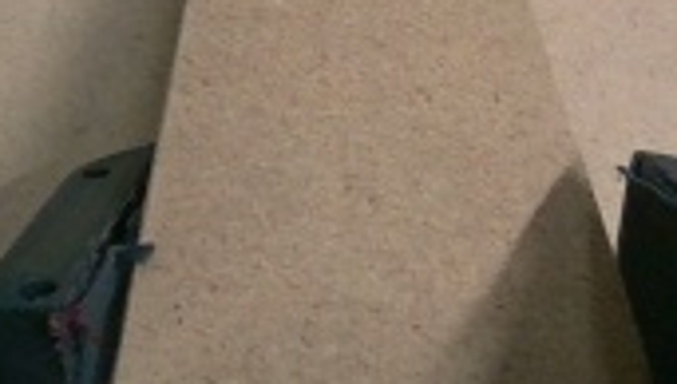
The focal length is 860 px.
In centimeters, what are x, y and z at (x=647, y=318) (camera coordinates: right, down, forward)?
(3.2, 1.3, 9.1)

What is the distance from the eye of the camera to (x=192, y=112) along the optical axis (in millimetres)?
89

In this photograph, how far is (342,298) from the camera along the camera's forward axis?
80mm

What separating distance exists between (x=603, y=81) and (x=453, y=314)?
8.9cm

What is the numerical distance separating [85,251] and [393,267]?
0.096 ft

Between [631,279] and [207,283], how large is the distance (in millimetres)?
47

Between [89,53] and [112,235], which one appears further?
[89,53]

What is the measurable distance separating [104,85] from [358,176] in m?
0.034

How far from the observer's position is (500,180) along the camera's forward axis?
0.318 feet

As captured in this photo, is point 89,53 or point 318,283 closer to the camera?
point 318,283

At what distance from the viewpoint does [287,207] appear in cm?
8.5

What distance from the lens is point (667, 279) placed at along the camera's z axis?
87 mm

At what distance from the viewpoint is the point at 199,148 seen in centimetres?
8.7

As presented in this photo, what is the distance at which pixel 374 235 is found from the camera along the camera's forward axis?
8.6cm

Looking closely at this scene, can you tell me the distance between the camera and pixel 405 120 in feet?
0.320

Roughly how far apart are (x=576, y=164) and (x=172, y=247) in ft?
0.165

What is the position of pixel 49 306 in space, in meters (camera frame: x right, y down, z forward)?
(-0.023, 0.009, 0.067)

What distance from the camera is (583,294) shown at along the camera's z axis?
0.091 m

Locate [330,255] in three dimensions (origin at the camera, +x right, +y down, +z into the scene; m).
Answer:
(-0.001, 0.006, 0.083)

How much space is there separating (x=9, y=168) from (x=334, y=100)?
0.121 ft
